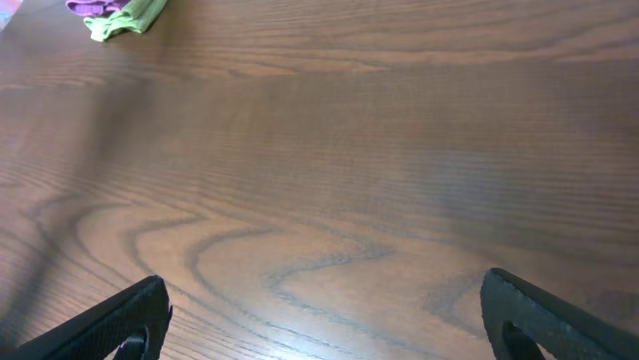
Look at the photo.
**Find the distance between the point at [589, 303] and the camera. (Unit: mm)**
205

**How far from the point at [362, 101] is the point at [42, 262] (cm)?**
44.2

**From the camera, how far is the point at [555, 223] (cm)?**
22.7

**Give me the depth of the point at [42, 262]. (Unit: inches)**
16.0

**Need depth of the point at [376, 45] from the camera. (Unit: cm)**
34.5

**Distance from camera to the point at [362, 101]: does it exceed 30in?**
No.

